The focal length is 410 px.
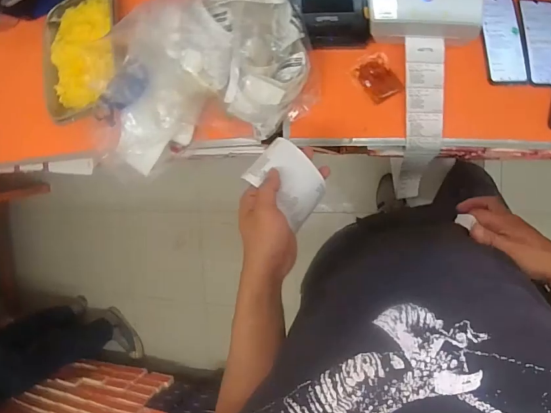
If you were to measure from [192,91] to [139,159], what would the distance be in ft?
0.492

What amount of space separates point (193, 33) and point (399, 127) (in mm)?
382

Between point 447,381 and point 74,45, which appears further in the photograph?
point 74,45

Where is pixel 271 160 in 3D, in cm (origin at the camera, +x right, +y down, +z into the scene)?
(-0.6, -6.0, 52.0)

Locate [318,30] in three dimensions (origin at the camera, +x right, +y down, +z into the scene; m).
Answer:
(0.072, -0.300, 0.641)

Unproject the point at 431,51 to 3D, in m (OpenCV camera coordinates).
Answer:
(0.243, -0.245, 0.567)

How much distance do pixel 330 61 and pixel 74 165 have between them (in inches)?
30.08

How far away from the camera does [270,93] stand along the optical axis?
2.014ft

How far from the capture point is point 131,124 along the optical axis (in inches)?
26.35

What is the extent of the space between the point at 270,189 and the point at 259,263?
0.296ft

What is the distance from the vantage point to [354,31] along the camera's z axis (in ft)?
2.063

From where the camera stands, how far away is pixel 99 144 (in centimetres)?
74.9

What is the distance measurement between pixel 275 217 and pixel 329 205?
1.045 meters

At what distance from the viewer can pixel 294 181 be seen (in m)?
0.522

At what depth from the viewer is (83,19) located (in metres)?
0.774

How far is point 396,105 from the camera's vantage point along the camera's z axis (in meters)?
0.661

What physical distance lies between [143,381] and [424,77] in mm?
1554

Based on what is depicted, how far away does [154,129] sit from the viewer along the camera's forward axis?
0.684 m

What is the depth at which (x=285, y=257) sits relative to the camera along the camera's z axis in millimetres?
487
